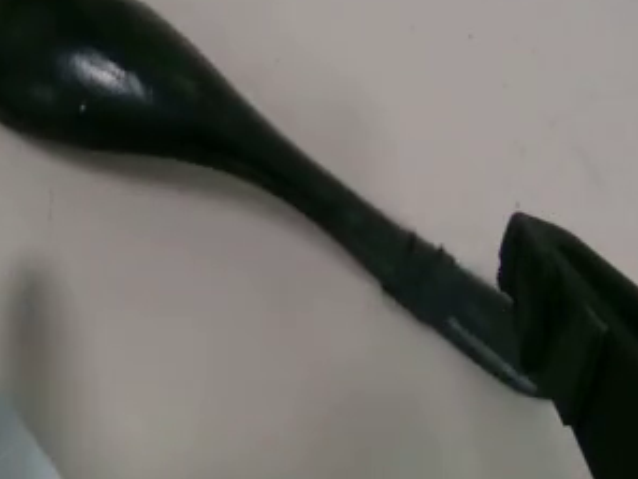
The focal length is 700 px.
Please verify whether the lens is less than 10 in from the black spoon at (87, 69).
Yes.
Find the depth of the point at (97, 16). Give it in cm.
13.6 cm.
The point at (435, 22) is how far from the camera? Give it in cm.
18.4 cm.
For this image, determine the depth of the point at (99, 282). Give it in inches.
5.8 in.
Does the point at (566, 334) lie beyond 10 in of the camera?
No.
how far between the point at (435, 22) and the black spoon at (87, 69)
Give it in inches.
3.6 in.
